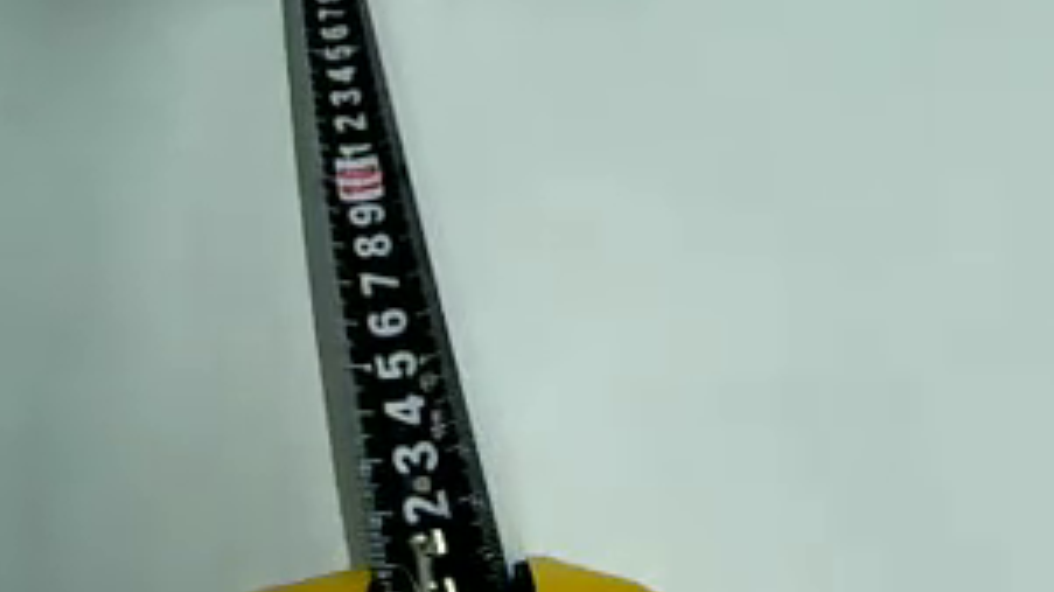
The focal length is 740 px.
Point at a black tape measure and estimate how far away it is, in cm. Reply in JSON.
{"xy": [435, 562], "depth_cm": 12.0}
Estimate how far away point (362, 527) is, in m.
0.133
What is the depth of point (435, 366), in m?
0.148
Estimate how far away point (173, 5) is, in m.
0.241
